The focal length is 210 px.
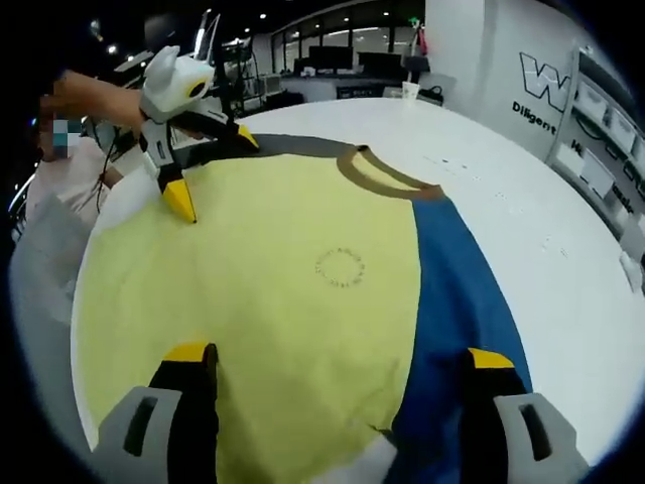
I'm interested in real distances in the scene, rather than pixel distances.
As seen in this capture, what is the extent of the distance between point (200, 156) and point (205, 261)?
260mm

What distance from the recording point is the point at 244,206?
0.19m

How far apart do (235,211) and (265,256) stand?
2.82 inches

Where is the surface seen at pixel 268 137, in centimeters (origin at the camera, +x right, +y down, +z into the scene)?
(-11.3, -19.6, 31.6)

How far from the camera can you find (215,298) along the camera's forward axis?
0.13m

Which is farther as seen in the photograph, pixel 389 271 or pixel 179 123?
pixel 179 123

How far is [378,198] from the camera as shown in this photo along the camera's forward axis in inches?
7.78

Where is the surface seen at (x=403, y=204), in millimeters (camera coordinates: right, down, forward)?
(66, -45, 192)

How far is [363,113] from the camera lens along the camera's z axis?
440 millimetres

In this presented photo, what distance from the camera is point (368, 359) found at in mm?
106

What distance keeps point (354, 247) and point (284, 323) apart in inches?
2.91

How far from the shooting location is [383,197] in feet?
0.65

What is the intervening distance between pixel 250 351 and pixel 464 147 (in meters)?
0.47

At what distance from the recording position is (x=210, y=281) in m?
0.14

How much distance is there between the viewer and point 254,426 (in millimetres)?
79

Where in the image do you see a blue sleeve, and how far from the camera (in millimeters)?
(459, 292), 130 millimeters

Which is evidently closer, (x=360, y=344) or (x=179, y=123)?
(x=360, y=344)

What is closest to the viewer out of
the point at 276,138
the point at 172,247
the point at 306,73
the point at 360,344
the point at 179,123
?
the point at 360,344
